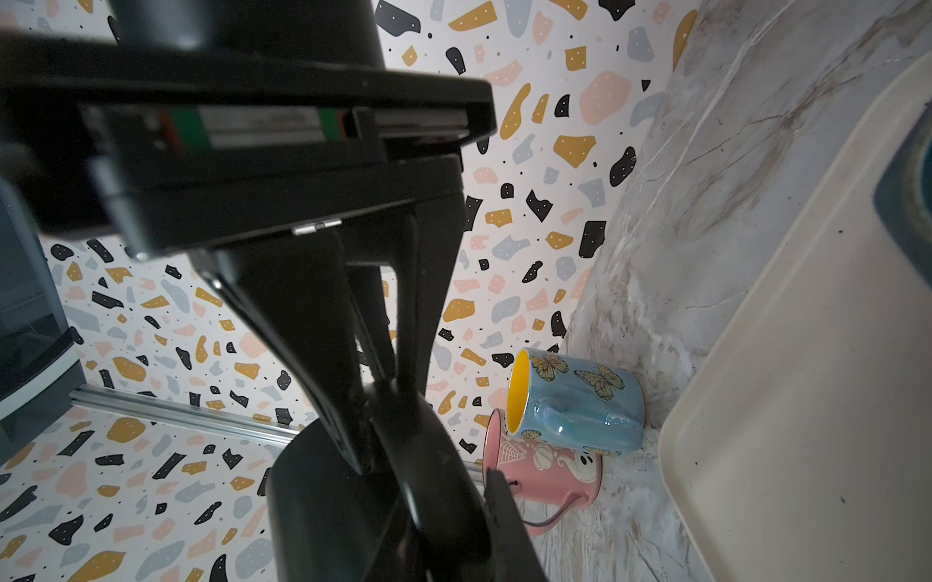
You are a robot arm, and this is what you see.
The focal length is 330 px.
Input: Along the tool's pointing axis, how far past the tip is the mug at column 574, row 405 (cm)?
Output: Close to 16.1 cm.
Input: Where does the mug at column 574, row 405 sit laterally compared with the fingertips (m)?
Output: Best guess: 0.105 m to the right.
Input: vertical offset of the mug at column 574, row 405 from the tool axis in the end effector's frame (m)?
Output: The gripper should go 0.117 m down.
